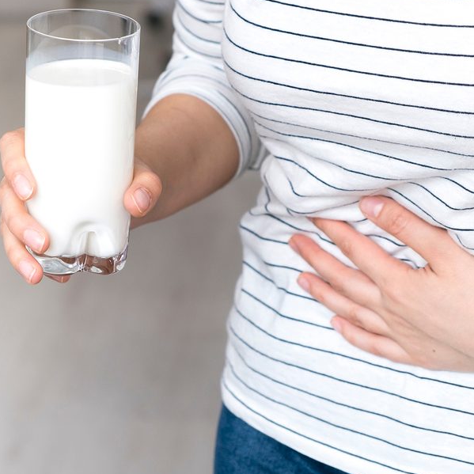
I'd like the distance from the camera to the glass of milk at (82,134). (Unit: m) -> about 0.76 m
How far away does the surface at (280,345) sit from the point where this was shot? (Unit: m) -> about 0.87 m
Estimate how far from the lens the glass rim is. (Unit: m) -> about 0.76 m
